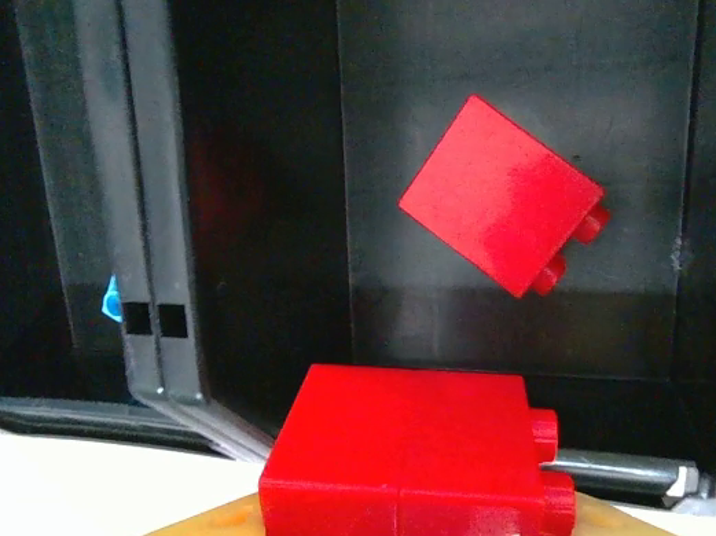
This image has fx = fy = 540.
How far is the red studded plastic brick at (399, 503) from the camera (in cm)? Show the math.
Physical size ≈ 4.3 cm
Edge pixels: (258, 493), (573, 517)
Size in the image = √((573 - 258)² + (517 - 493)²) = 316 px
Depth = focal length · physical size / size in the image = 540 · 4.3 / 316 = 7.3 cm
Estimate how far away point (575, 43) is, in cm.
14.3
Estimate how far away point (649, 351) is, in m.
0.156
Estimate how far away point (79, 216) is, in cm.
20.1
